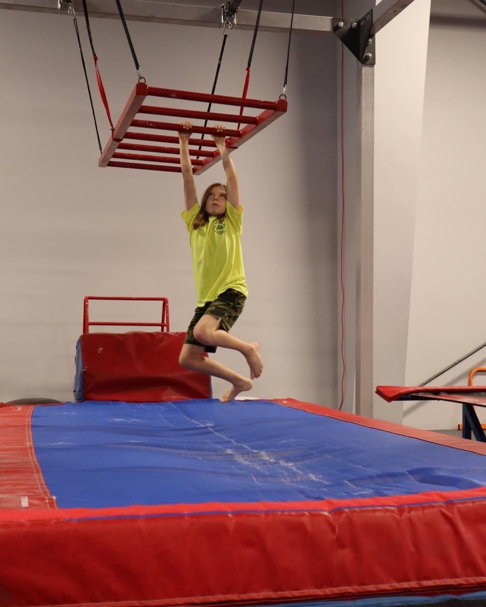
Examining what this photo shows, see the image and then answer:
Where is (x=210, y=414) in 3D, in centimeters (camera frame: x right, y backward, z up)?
(-19, -383, -64)

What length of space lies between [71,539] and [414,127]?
4.82 meters

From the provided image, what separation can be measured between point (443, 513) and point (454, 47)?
5713 mm

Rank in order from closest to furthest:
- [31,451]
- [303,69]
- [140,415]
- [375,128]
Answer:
[31,451] → [140,415] → [375,128] → [303,69]

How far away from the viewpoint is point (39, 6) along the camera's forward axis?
374 cm

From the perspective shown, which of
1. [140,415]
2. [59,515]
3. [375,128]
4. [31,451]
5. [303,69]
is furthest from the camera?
[303,69]

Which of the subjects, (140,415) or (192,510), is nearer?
(192,510)

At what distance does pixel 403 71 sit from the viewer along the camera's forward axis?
540cm

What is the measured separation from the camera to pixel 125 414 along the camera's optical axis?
3883 millimetres

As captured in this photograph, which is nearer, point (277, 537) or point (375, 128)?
point (277, 537)

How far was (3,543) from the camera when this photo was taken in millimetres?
1321

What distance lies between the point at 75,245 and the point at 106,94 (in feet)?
4.50

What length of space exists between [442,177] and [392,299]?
1.52 m

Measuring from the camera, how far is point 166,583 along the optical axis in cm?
140

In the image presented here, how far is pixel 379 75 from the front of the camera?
5.39 metres

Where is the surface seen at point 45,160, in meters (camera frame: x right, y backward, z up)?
(-1.69, -5.72, 1.23)

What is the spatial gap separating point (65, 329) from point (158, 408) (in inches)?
69.7

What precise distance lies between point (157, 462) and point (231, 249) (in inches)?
63.1

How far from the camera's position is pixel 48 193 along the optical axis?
5.71 metres

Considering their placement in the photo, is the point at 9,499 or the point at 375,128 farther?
the point at 375,128

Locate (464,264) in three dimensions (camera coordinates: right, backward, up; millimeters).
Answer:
(2067, -6230, 367)

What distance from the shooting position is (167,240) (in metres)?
5.95

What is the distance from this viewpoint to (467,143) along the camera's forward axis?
247 inches
